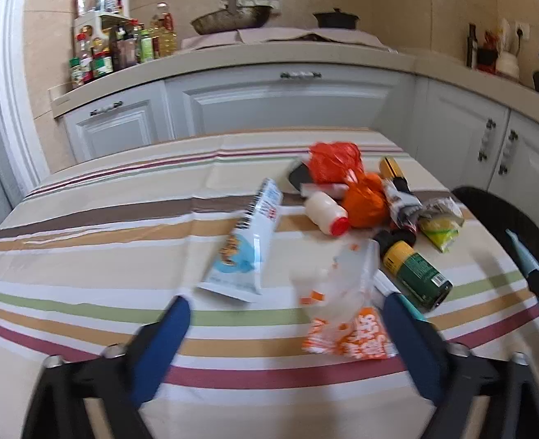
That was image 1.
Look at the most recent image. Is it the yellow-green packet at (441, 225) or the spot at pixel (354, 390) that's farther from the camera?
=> the yellow-green packet at (441, 225)
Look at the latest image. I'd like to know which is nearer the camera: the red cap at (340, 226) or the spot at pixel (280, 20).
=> the red cap at (340, 226)
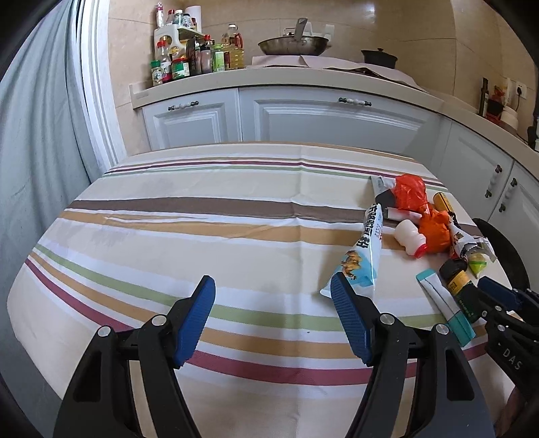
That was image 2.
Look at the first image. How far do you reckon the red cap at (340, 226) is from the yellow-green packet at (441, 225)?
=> approx. 9.6 cm
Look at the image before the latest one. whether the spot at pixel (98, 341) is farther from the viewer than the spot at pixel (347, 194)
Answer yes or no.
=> no
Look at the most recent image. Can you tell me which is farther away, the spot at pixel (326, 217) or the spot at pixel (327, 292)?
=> the spot at pixel (326, 217)
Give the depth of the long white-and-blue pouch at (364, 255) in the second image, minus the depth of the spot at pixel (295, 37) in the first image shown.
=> -45.3 cm
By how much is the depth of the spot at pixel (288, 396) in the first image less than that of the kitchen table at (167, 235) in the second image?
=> 10.2 cm
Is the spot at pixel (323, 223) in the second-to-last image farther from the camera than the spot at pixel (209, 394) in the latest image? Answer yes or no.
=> yes
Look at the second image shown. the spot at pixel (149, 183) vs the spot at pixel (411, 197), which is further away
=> the spot at pixel (149, 183)
